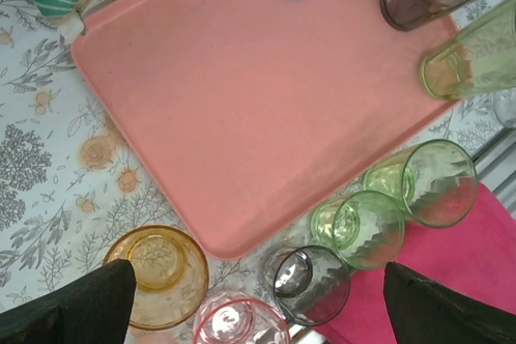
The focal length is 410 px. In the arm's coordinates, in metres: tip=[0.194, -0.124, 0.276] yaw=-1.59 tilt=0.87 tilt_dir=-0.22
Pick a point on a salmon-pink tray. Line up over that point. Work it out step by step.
Salmon-pink tray: at (254, 98)
Going straight down, the gripper lands at: (198, 232)
Error right in the picture ≈ 0.057 m
Error up in the picture ≈ 0.136 m
Picture right, in the arm's axes = (cos(yaw), sin(yaw)) = (cos(-1.59), sin(-1.59)) = (-0.019, -1.000)
Picture up, in the arm's axes = (-sin(yaw), cos(yaw)) = (1.000, -0.019)
Move = error right × picture right + error up × picture up = 0.057 × (-0.019, -1.000) + 0.136 × (1.000, -0.019) = (0.135, -0.060) m
Target = tip + move = (0.194, -0.124) + (0.135, -0.060) = (0.329, -0.184) m
Length of the move = √(0.135² + (-0.060)²) = 0.148 m
Lined up to begin with (within 0.02 m)? 0.148 ≥ 0.02, so no
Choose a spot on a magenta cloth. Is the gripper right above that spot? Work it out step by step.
Magenta cloth: at (482, 258)
Going straight down, the gripper lands at: (198, 232)
Error right in the picture ≈ 0.311 m
Error up in the picture ≈ -0.032 m
Picture right, in the arm's axes = (cos(yaw), sin(yaw)) = (cos(-1.59), sin(-1.59)) = (-0.019, -1.000)
Picture up, in the arm's axes = (-sin(yaw), cos(yaw)) = (1.000, -0.019)
Move = error right × picture right + error up × picture up = 0.311 × (-0.019, -1.000) + (-0.032) × (1.000, -0.019) = (-0.038, -0.310) m
Target = tip + move = (0.194, -0.124) + (-0.038, -0.310) = (0.156, -0.434) m
Length of the move = √((-0.038)² + (-0.310)²) = 0.312 m
Lined up (within 0.02 m)? 0.312 ≥ 0.02, so no
